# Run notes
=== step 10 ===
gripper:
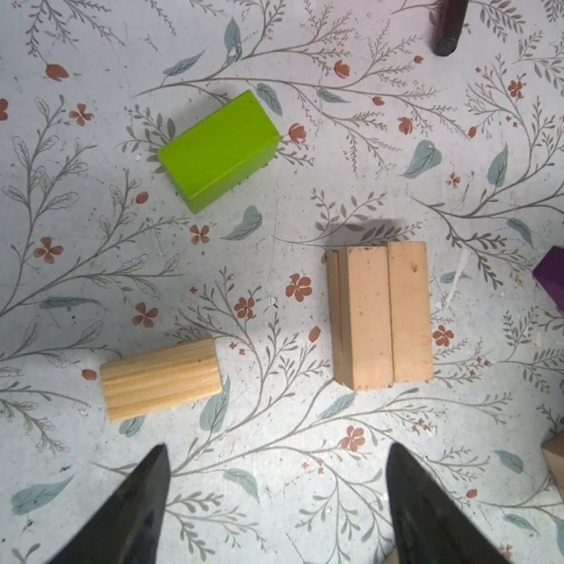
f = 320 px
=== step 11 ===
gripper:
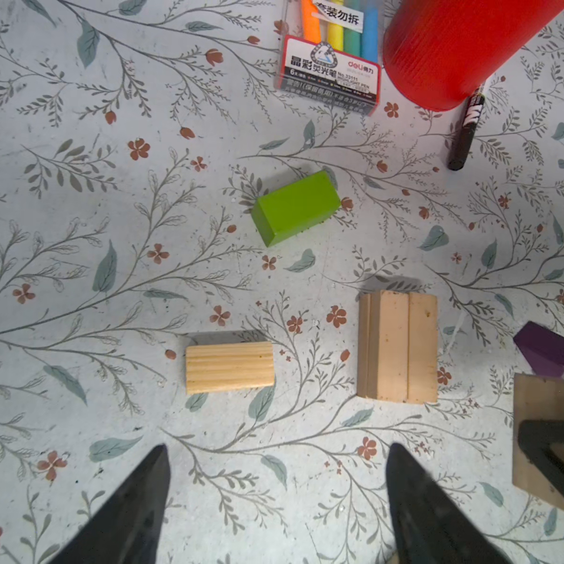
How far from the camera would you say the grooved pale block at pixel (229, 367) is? Approximately 8.6 inches
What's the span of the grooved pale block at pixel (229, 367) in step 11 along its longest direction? Approximately 2.4 inches
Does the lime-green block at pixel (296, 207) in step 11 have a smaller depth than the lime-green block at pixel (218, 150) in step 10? No
